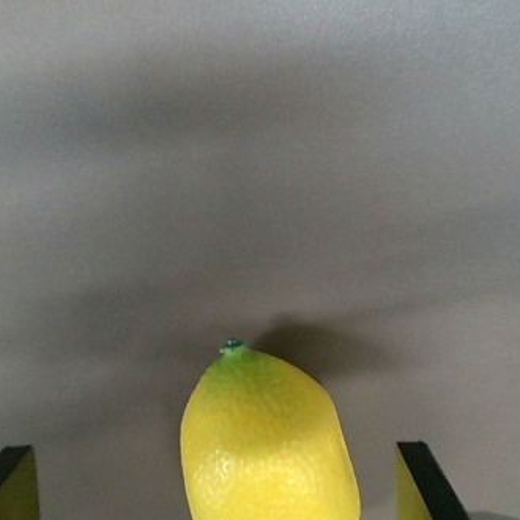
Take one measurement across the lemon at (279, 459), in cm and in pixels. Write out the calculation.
Actual size: about 5.8 cm
Opposite edges: (184, 481), (346, 445)
Apparent size = sqrt((346 - 184)^2 + (481 - 445)^2) = 166 px
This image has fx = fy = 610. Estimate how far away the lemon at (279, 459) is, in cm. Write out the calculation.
Depth = focal length * actual size / apparent size = 610 * 5.8 / 166 = 21.3 cm
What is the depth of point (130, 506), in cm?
27.4
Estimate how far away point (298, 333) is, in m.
0.24
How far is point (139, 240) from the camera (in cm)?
23.4
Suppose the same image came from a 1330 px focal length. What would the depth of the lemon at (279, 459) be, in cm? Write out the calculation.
Depth = focal length * actual size / apparent size = 1330 * 5.8 / 166 = 46.5 cm
